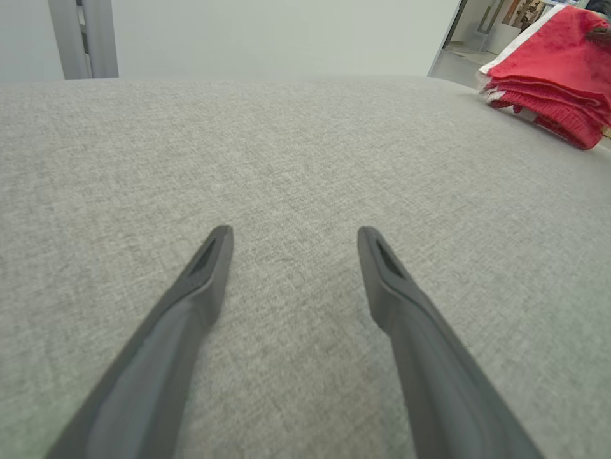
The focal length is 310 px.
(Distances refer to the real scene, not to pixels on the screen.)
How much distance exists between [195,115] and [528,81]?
0.381m

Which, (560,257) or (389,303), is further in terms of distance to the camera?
(560,257)

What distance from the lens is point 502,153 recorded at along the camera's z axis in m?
0.262

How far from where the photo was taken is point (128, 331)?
7.6cm

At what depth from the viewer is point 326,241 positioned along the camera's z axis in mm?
120

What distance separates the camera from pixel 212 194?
0.404ft

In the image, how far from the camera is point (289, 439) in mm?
71

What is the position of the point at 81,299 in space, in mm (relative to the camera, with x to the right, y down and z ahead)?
(-60, 19, 79)

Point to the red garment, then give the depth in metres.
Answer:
(566,82), 0.341 metres

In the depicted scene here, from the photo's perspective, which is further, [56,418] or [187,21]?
[187,21]

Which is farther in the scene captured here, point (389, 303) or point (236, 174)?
point (236, 174)

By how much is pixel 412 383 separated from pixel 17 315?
0.095 m

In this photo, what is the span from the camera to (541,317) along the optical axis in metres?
0.126

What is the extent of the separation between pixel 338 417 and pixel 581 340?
0.353ft

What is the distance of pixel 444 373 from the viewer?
0.064m

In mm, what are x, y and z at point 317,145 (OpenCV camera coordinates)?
(7, -48, 178)

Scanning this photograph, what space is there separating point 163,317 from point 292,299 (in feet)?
0.133

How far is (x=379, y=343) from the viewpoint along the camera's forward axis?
0.095 metres
